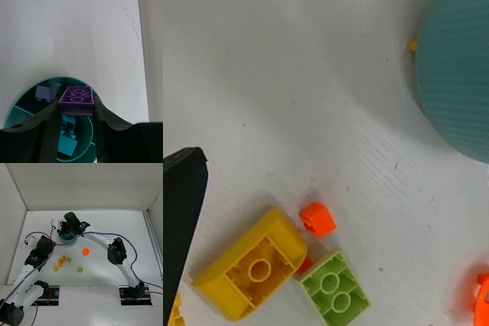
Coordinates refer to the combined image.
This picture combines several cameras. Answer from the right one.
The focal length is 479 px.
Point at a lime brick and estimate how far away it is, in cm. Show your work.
Position in the image: (334, 292)
Edge pixels: (314, 305), (357, 278)
Span in pixels = sqrt((357 - 314)^2 + (305 - 278)^2) = 51 px
Actual span: about 3.1 cm
Depth = focal length * actual span / span in pixels = 479 * 3.1 / 51 = 29.1 cm
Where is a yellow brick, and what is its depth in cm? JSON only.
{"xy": [253, 263], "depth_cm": 26.6}
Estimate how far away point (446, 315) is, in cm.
37.1
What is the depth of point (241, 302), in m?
0.266
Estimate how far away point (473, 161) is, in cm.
37.5
